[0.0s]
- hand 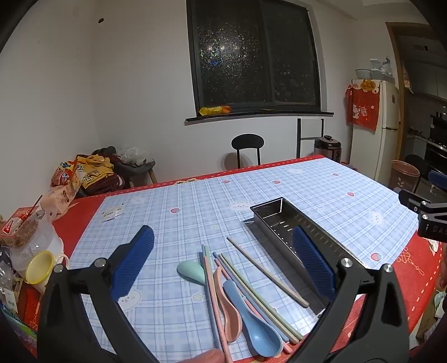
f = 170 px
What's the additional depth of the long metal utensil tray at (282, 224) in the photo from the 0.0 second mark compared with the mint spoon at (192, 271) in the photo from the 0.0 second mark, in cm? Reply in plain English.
The long metal utensil tray at (282, 224) in the photo from the 0.0 second mark is 12 cm farther back.

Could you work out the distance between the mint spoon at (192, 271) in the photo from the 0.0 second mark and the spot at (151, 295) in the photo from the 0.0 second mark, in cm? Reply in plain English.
That's roughly 9 cm.

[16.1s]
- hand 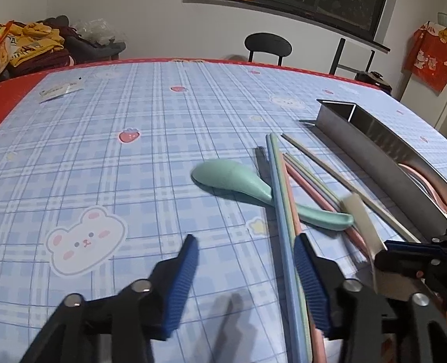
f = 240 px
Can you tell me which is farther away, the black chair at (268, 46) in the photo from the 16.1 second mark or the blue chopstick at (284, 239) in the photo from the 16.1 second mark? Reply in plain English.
The black chair, it's more distant.

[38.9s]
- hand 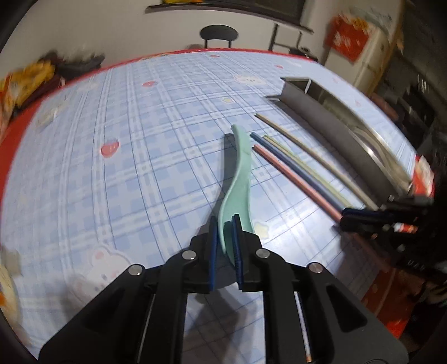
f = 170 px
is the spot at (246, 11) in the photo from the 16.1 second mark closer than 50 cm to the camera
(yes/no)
No.

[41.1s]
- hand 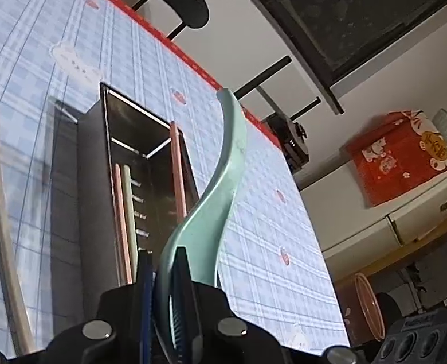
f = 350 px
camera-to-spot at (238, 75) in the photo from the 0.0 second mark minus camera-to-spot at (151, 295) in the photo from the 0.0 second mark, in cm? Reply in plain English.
It's 110 cm farther away.

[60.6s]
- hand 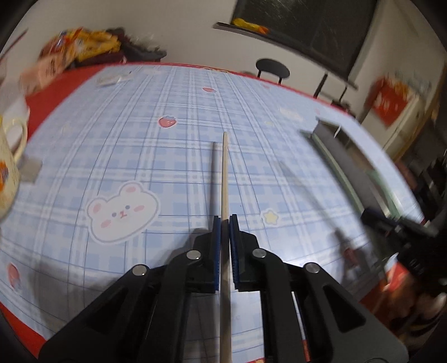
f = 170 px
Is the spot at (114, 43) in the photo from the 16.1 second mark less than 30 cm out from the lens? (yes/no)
No.

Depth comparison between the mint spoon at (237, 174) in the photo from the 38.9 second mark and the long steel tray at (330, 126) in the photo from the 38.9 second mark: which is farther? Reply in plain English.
The more distant is the long steel tray.

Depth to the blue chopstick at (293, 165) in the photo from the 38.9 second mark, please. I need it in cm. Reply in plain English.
Looks like 18 cm.

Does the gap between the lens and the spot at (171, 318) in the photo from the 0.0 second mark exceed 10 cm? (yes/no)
Yes.

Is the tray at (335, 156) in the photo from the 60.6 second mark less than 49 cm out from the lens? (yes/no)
Yes.

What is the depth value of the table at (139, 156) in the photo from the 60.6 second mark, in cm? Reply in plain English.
That's 17 cm.

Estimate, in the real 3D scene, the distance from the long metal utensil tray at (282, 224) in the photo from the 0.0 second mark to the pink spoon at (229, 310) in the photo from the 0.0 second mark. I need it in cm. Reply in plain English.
My estimate is 25 cm.

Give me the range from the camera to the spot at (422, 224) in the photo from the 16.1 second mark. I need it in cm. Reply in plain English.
I'd say 19 cm.

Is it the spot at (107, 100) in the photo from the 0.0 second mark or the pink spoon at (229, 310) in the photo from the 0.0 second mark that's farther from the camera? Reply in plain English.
I think the spot at (107, 100) in the photo from the 0.0 second mark.

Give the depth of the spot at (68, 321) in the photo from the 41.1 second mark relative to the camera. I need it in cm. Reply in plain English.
17 cm from the camera.

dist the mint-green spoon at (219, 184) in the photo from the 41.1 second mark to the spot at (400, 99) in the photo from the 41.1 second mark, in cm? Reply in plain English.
They're about 214 cm apart.

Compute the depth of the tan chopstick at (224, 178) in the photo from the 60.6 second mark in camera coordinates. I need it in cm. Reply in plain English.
The depth is 16 cm.

